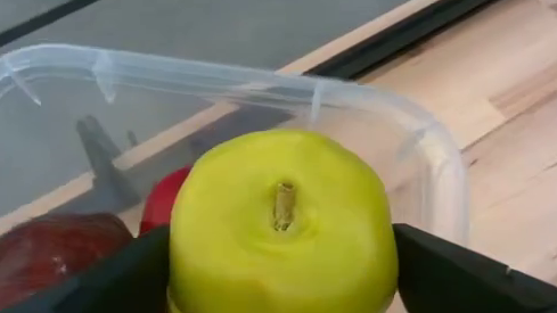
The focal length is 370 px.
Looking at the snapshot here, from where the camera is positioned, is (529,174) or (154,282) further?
(529,174)

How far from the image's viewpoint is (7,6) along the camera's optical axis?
165.6 cm

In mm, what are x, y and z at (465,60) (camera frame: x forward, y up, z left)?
(330, 81, -158)

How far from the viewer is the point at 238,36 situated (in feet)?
4.939

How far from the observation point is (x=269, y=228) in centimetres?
9.0

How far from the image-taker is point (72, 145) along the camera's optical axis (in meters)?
0.176

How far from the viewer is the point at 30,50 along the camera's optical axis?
0.475ft

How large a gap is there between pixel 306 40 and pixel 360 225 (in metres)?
1.472

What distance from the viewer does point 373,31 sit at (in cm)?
32.9

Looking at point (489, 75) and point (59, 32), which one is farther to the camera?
point (59, 32)

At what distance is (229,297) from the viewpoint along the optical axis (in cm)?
8.3

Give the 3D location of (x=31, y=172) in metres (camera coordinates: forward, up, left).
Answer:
(0.162, -0.007, 0.115)

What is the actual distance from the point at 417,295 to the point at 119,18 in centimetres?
177.0

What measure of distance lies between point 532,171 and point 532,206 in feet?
0.093

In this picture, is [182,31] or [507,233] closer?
[507,233]

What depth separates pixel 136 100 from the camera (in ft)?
0.501

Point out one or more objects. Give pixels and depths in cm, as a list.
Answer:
- apple [280, 246]: 8.7 cm
- bin wall [157, 75]: 14.1 cm

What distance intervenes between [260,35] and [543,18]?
1245 mm
